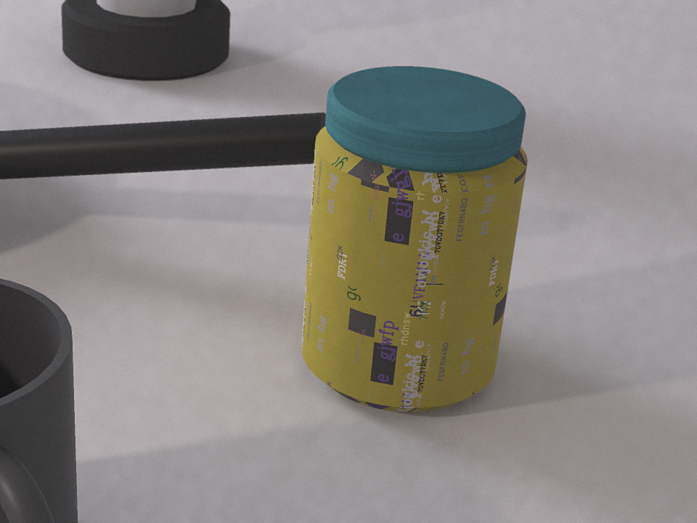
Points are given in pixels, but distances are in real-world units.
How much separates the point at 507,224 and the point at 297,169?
24.0 centimetres

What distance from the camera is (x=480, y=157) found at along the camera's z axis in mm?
425

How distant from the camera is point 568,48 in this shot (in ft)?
2.96

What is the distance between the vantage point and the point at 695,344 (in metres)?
0.53

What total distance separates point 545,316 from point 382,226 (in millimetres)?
141

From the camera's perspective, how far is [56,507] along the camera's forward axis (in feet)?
1.16

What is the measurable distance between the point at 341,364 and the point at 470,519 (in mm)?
79

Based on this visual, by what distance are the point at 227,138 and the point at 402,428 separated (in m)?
0.15

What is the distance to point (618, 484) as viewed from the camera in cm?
44.1

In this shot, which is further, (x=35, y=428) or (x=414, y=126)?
(x=414, y=126)

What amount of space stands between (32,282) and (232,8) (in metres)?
0.44

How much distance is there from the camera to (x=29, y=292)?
37.0cm

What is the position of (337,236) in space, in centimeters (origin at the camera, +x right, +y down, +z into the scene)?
(-0.4, -0.9, 44.4)

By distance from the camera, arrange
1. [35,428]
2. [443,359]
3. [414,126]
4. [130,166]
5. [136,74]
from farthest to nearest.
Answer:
[136,74] → [130,166] → [443,359] → [414,126] → [35,428]

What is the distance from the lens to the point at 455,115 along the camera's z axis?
43.3 centimetres

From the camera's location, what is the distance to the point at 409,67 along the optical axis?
0.47 metres

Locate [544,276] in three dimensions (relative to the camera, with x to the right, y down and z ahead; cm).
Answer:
(9.1, 0.7, 57.9)

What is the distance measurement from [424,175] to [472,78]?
6.4cm

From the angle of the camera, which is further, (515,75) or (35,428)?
(515,75)

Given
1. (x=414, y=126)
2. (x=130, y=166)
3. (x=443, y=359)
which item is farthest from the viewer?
(x=130, y=166)

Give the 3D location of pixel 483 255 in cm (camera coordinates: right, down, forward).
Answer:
(4.8, -0.2, 44.2)

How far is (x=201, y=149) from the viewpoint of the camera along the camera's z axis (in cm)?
53.5

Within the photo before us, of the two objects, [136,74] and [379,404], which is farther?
[136,74]
